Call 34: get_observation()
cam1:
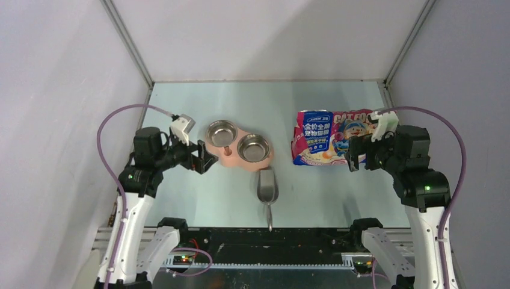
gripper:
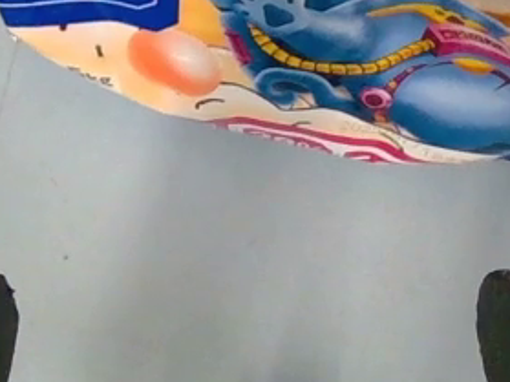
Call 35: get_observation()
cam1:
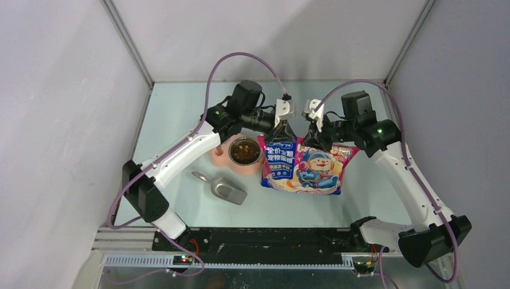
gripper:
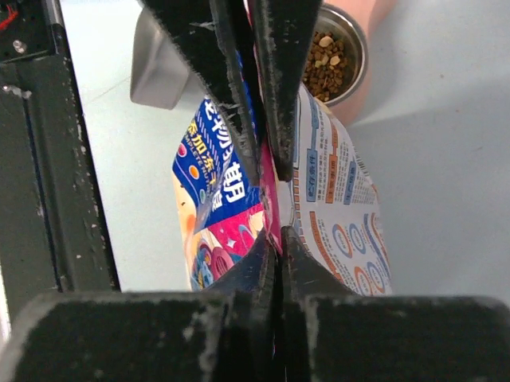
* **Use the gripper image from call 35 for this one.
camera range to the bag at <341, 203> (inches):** 9.3
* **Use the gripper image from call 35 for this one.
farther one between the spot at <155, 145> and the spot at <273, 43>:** spot at <155, 145>
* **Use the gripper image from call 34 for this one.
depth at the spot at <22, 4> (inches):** 11.4
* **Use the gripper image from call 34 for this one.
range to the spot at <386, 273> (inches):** 16.8
